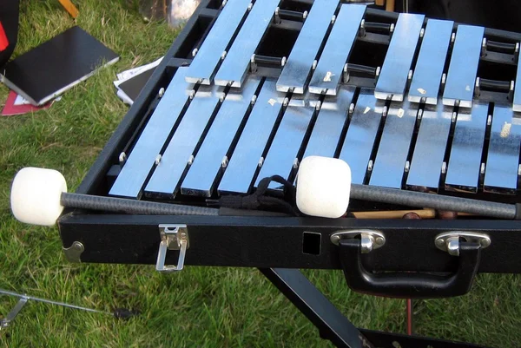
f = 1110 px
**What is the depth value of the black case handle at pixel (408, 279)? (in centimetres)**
108.2

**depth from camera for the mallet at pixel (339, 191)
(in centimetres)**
102.6

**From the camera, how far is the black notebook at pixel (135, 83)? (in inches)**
82.8

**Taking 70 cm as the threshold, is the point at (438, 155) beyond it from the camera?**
Yes.

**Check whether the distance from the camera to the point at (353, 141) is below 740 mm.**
No.

